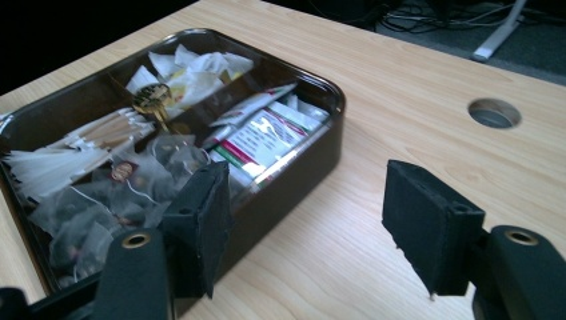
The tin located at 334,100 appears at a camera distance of 25.7 centimetres.
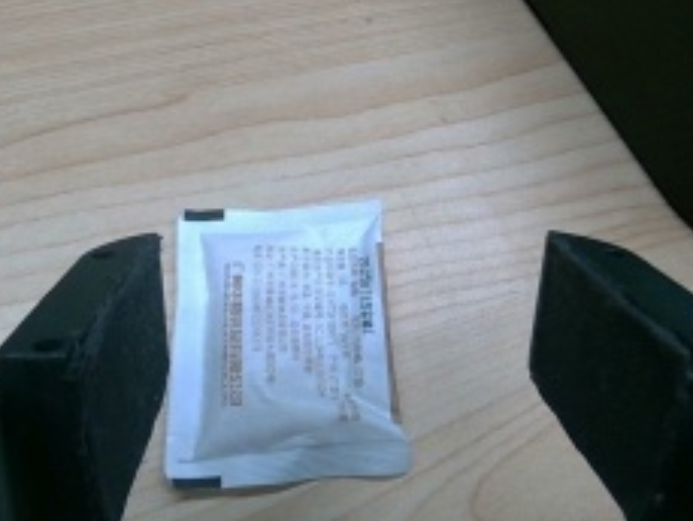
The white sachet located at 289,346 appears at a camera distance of 14.2 centimetres.
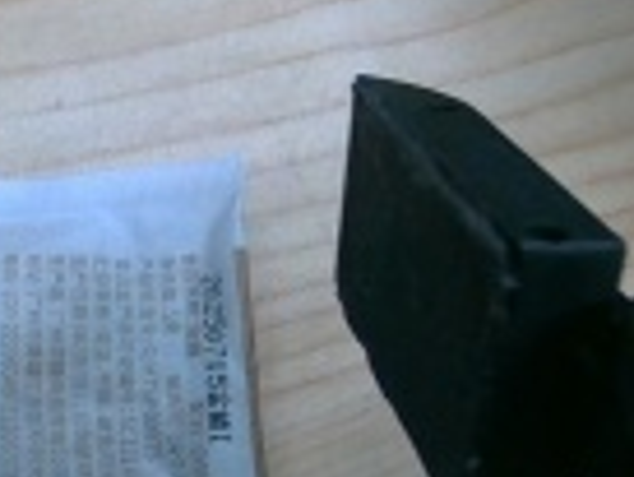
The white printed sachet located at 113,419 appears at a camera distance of 11.7 centimetres.
